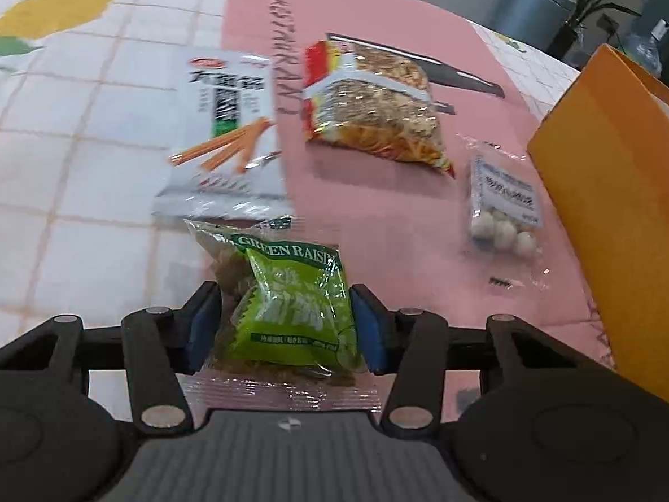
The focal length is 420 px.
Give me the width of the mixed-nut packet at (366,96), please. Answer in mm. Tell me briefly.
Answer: Width-wise, the mixed-nut packet at (366,96) comes in at 83 millimetres.
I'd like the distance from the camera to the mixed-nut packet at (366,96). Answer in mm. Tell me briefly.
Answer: The mixed-nut packet at (366,96) lies at roughly 228 millimetres from the camera.
